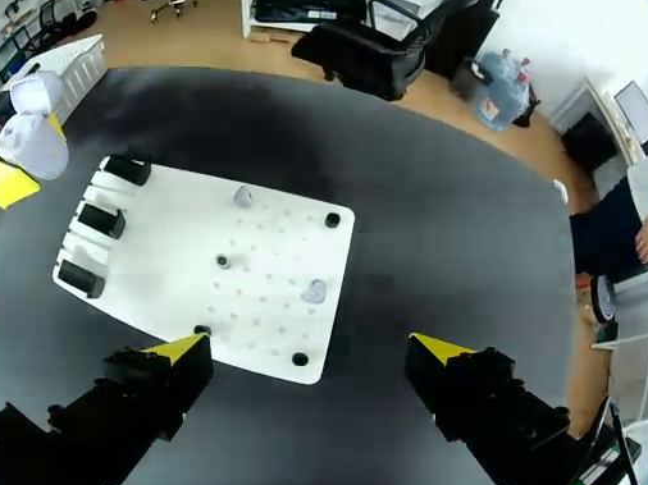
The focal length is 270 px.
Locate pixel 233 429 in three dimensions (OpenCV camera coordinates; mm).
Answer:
(-74, 156, 177)

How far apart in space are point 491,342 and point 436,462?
139 mm

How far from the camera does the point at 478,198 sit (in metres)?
0.293

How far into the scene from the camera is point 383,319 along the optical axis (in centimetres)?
22.8

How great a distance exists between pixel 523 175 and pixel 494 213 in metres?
0.122

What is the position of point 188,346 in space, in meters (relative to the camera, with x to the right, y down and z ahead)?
(-0.046, 0.035, 0.079)

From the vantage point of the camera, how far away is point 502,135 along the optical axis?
58.80 inches

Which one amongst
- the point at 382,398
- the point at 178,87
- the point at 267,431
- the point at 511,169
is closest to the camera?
the point at 267,431

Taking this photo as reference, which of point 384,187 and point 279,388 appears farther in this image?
point 384,187

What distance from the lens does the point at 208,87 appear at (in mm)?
297

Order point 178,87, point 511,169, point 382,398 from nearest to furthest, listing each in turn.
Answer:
point 382,398 < point 178,87 < point 511,169

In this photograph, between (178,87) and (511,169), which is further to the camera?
(511,169)

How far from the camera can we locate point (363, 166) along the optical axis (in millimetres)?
280

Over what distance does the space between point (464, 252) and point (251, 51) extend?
72.14 inches

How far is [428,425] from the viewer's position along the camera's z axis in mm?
199

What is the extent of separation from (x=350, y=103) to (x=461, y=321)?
0.288 m

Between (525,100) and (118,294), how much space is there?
200.4 cm

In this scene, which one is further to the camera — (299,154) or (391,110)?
(391,110)

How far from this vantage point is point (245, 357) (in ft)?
0.640

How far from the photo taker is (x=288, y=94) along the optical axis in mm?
306

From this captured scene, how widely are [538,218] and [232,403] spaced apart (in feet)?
1.453

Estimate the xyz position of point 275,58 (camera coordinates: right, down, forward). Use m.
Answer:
(-0.298, -1.174, 1.416)

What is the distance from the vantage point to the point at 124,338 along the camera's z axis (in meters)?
0.185
